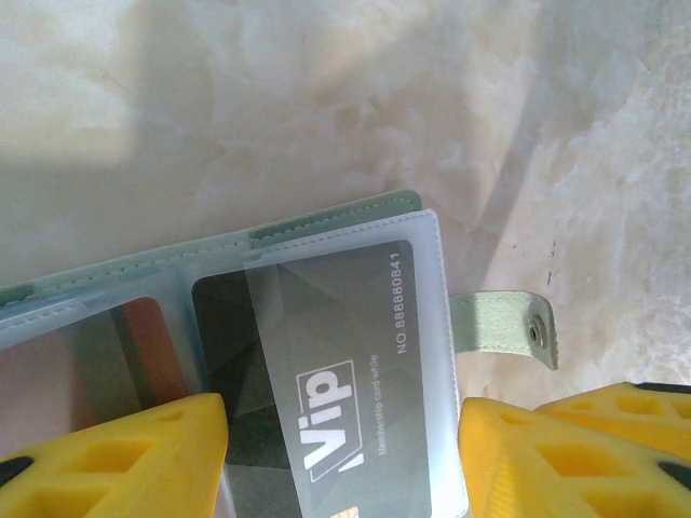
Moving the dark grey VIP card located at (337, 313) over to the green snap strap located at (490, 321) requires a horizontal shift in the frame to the right.
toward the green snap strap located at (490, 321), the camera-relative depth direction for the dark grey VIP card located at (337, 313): farther
